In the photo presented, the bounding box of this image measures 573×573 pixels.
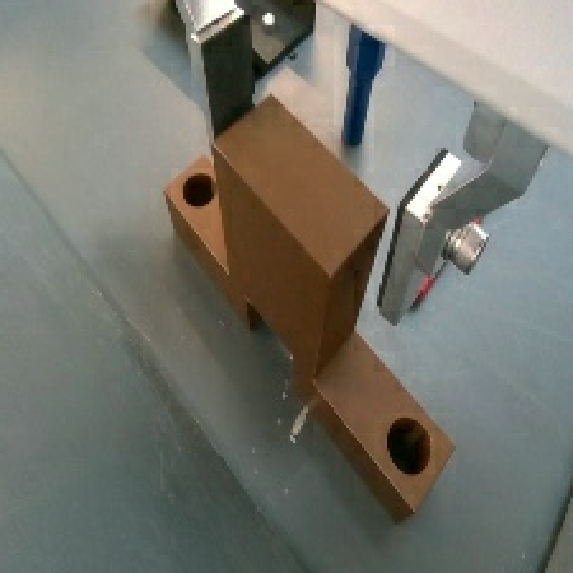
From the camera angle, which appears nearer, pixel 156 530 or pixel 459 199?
pixel 459 199

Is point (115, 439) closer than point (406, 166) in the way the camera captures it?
Yes

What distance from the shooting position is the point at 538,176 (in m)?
0.276

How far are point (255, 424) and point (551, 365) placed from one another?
0.168 meters

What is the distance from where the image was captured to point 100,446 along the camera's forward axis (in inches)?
6.36

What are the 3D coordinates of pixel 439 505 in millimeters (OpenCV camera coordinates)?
(75, 81, 194)

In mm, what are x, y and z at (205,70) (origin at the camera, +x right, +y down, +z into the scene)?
(-30, -60, 146)

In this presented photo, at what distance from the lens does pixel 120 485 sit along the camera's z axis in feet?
0.509

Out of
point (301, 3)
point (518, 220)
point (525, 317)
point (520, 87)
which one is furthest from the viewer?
point (301, 3)

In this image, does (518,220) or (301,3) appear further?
(301,3)

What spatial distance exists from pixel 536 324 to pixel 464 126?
123 millimetres

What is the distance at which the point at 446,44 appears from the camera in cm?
6.7

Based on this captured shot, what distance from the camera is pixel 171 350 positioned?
22.4cm

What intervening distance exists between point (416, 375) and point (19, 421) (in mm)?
188

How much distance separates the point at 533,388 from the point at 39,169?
0.329 meters

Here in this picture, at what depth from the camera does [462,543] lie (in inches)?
7.41

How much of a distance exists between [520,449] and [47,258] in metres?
0.267

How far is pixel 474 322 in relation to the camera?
233 mm

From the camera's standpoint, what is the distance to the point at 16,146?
281 millimetres

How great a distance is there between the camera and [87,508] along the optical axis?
0.143m

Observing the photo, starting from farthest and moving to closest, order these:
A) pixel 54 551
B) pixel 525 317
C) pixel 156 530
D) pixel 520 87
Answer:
pixel 525 317
pixel 156 530
pixel 54 551
pixel 520 87

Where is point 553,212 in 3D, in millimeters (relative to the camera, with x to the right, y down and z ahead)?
(179, -37, 264)

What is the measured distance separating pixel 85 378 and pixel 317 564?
12.5 cm
